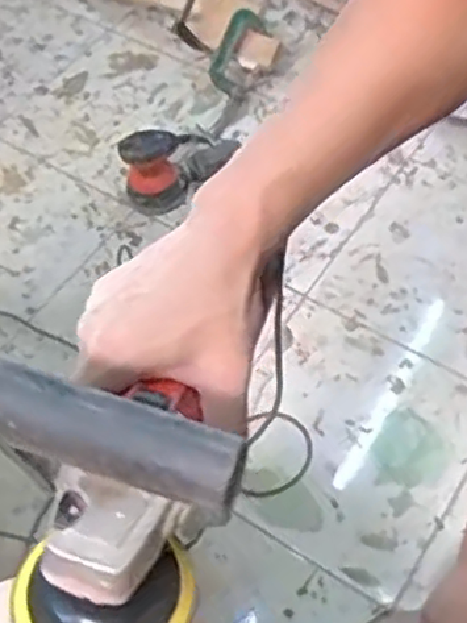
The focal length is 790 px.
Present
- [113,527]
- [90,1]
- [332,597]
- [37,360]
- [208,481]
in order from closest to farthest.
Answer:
[208,481]
[113,527]
[332,597]
[37,360]
[90,1]

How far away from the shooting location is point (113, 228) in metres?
1.544

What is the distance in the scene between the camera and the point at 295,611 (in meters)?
1.130

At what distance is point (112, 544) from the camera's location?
0.381 meters

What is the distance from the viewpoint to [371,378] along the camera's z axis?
131.8 cm

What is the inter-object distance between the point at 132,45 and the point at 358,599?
4.109 ft

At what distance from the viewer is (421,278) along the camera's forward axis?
4.610 feet

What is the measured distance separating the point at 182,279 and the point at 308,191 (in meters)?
0.082

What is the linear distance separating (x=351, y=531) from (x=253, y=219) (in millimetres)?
876

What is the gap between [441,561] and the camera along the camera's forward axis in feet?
3.782

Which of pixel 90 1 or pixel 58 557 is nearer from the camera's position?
pixel 58 557

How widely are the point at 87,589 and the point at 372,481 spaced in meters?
0.889

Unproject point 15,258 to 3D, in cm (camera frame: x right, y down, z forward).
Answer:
(-39.7, -9.7, 150.2)

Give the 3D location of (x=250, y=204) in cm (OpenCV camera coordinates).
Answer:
(1.0, -5.6, 41.6)

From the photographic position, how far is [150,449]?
334 mm

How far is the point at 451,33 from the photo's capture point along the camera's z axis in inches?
15.83

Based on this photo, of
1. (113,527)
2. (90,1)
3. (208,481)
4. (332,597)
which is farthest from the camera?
(90,1)

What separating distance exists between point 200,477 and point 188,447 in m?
0.013

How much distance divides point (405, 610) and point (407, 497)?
0.577 ft

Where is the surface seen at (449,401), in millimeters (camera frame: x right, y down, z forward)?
(354, 146, 1273)

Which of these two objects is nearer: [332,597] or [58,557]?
[58,557]

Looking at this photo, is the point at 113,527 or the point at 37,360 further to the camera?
the point at 37,360

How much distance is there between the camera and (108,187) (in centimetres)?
161.7
